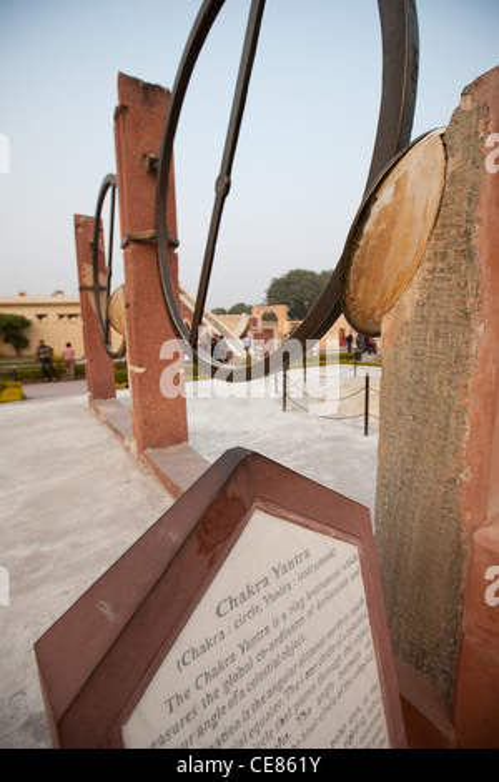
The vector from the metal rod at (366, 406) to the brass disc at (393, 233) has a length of 349 centimeters.
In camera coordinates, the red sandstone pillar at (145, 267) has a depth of 397 centimeters.
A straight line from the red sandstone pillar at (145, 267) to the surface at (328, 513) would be 309 centimeters long.
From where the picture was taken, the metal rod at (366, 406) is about 489 centimeters away.
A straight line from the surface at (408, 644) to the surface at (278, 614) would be 74 centimeters long.
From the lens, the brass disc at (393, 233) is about 155 centimeters away.
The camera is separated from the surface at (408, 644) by 175 centimeters.
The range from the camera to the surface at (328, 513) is 144 centimeters.
